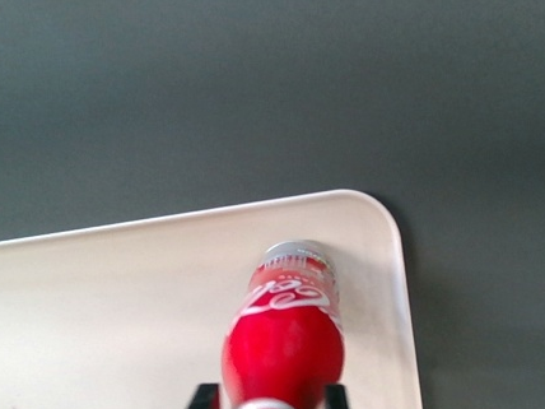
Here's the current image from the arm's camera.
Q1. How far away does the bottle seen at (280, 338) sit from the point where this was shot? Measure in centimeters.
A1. 15.8cm

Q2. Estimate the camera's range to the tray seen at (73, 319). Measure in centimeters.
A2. 34.9cm

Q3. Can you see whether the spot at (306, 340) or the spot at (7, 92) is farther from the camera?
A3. the spot at (7, 92)

